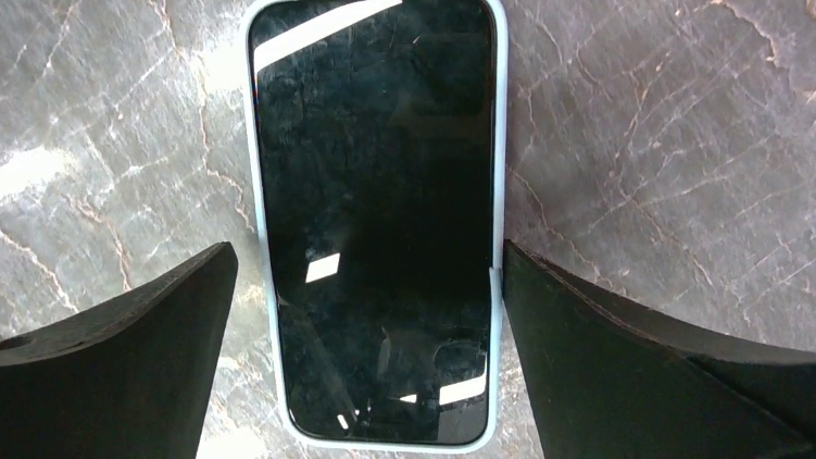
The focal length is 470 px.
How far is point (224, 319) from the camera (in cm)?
13.8
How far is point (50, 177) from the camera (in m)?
0.17
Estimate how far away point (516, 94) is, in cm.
14.0
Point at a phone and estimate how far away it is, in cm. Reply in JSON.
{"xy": [376, 91], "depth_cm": 13.8}
